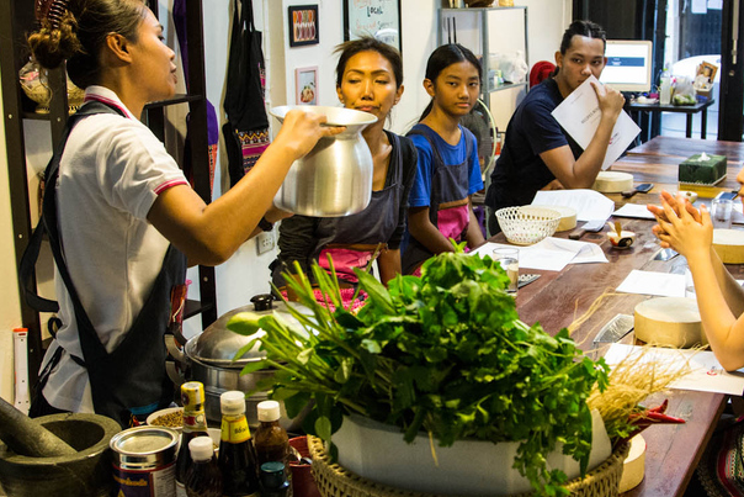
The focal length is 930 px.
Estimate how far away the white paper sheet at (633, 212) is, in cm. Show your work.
Edge pixels: (612, 213), (654, 216)
Physical size ≈ 15.7 cm
Apparent size = √((654 − 612)² + (216 − 213)²) = 42 px
Distance = focal length × physical size / apparent size = 930 × 15.7 / 42 = 347.6 cm
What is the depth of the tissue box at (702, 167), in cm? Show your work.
Edge pixels: (677, 169), (726, 169)
Physical size ≈ 20.2 cm
Apparent size = 726 − 677 = 49 px
Distance = focal length × physical size / apparent size = 930 × 20.2 / 49 = 383.4 cm
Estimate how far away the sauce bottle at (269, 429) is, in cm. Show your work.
Edge pixels: (268, 400), (272, 461)
Physical size ≈ 8.6 cm
Apparent size = √((272 − 268)² + (461 − 400)²) = 61 px
Distance = focal length × physical size / apparent size = 930 × 8.6 / 61 = 131.1 cm
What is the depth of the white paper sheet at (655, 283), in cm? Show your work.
Edge pixels: (617, 286), (685, 293)
Physical size ≈ 19.4 cm
Apparent size = √((685 − 617)² + (293 − 286)²) = 68 px
Distance = focal length × physical size / apparent size = 930 × 19.4 / 68 = 265.3 cm
